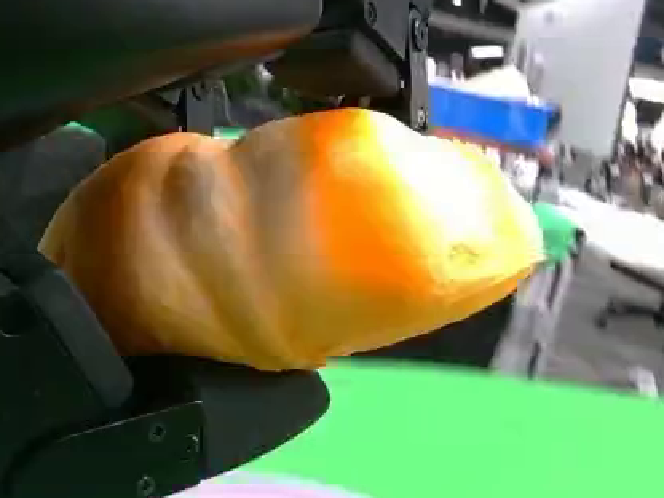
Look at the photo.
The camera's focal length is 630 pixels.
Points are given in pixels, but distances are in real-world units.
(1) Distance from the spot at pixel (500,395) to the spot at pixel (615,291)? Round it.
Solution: 113 in
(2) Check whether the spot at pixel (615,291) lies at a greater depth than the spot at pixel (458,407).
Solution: yes
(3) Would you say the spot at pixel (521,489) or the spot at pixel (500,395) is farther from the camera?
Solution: the spot at pixel (500,395)
